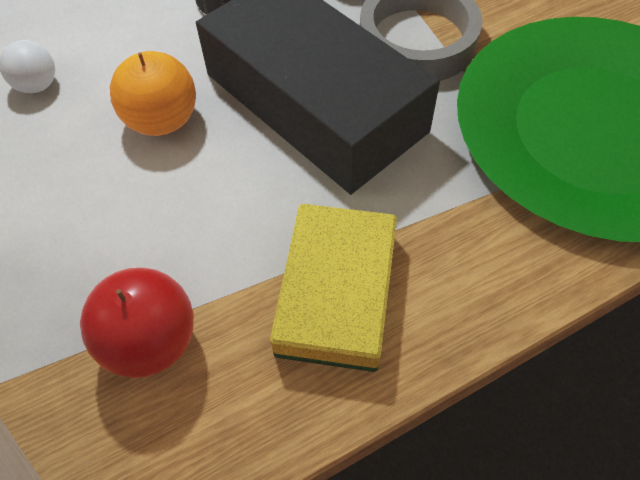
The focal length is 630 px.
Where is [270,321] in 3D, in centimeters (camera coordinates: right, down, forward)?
(-3.1, 5.1, 39.7)

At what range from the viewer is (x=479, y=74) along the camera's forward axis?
48.5cm

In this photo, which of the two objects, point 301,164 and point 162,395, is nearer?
point 162,395

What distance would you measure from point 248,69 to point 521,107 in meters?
0.207

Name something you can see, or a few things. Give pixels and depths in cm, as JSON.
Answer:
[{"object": "sponge", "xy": [335, 288], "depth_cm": 37.9}]

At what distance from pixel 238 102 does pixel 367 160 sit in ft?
0.420

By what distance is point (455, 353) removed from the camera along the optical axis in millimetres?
384

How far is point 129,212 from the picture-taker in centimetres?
44.2

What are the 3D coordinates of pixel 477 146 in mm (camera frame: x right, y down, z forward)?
(111, -66, 447)

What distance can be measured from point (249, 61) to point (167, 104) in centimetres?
6.4

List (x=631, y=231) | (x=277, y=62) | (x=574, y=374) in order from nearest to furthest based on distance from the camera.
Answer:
(x=631, y=231)
(x=277, y=62)
(x=574, y=374)

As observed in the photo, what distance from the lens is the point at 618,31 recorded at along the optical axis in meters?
0.506

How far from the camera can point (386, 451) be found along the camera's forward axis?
0.941m

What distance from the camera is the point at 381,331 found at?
365 mm

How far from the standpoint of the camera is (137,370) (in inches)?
13.66

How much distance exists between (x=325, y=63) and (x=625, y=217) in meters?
0.226

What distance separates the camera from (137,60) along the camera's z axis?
44.1 cm

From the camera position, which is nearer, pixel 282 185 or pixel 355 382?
pixel 355 382
